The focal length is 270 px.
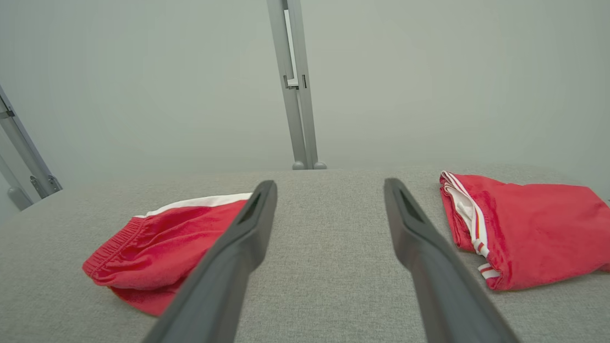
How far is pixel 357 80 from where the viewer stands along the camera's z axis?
0.697 m

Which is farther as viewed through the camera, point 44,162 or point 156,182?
point 44,162

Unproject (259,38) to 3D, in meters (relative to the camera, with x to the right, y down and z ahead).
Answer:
(-0.118, -0.346, 0.703)

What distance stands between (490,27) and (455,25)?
0.259 feet

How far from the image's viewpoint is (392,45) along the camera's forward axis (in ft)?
2.104

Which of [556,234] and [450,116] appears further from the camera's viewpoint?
[450,116]

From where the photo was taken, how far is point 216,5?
68.3 cm

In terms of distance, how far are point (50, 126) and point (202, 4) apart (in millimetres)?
738

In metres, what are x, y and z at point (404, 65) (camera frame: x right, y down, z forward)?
(0.250, -0.265, 0.658)

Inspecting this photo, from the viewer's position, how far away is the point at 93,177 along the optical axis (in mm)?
1041

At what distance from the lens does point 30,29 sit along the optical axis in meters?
0.801

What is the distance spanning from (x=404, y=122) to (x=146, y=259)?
2.150 feet

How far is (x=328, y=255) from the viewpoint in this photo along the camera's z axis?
1.053 feet

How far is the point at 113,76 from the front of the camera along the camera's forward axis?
830 millimetres

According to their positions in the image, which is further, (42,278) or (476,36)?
(476,36)

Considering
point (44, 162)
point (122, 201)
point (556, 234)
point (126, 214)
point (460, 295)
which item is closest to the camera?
point (460, 295)

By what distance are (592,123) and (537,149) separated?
5.53 inches

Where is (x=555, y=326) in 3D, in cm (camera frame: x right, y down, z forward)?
(21.8, 13.6, 21.7)

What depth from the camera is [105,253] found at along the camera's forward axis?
11.26 inches

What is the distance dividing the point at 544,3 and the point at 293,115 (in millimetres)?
650

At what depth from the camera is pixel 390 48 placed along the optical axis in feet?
2.115

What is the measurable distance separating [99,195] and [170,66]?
1.373 ft

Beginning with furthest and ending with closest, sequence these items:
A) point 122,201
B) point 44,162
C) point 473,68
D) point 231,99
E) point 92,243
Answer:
point 44,162, point 231,99, point 473,68, point 122,201, point 92,243
